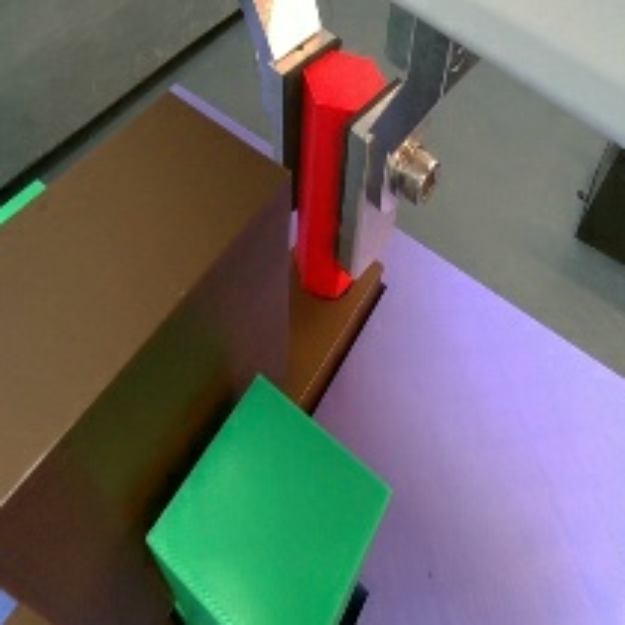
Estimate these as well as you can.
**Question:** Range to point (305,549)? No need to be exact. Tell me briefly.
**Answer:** Somewhere near 7 centimeters.

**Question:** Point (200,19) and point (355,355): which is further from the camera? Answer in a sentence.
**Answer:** It's point (200,19).

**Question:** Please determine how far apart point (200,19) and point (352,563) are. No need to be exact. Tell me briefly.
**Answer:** Roughly 34 centimeters in a straight line.

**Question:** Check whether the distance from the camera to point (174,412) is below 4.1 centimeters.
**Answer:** no

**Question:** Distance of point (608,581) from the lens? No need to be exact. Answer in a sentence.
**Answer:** It's roughly 13 centimeters from the lens.

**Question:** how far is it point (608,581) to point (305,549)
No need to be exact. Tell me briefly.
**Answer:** Roughly 10 centimeters.

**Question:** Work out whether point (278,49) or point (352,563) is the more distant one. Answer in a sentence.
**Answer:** It would be point (278,49).

